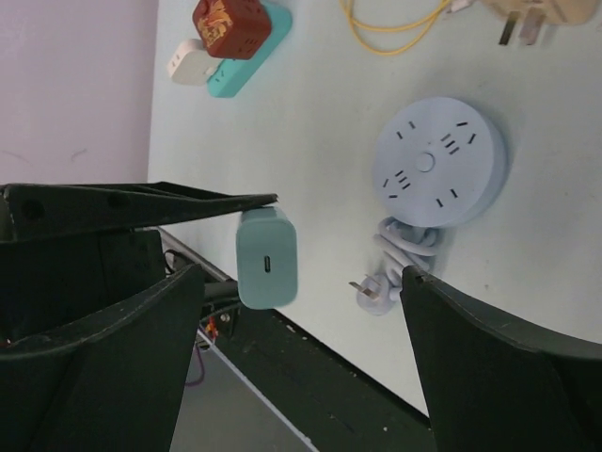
Question: what depth is the surface at (441, 360) at
In centimeters, please.
Answer: approx. 10.3 centimetres

Question: what depth is the red cube at (226, 24) at
In centimeters, please.
Answer: approx. 36.7 centimetres

Question: what depth is the surface at (448, 191) at
In centimeters, please.
Answer: approx. 27.1 centimetres

Question: what depth is the teal strip at (230, 77) at
In centimeters, please.
Answer: approx. 46.8 centimetres

Question: what depth is the socket at (439, 160) at
In centimeters, please.
Answer: approx. 27.5 centimetres

